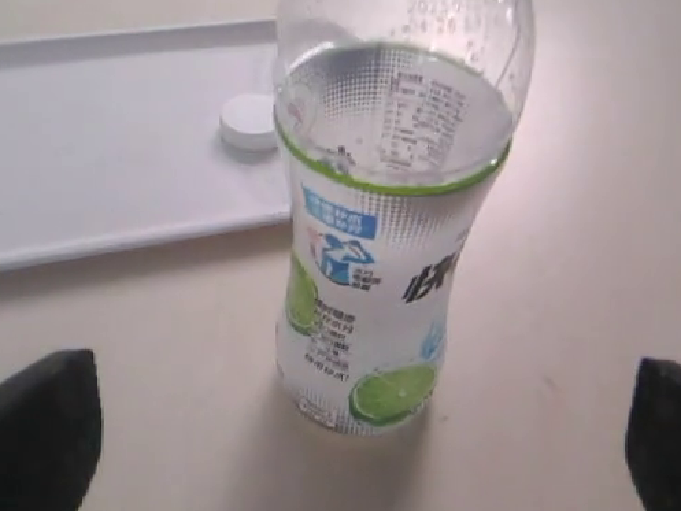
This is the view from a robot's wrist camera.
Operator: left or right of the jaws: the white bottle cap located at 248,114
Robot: left
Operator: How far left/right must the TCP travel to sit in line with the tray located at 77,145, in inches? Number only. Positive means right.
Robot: -6.6
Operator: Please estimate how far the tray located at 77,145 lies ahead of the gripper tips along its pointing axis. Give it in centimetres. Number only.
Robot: 28.3
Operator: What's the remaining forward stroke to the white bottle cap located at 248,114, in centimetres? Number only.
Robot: 30.3
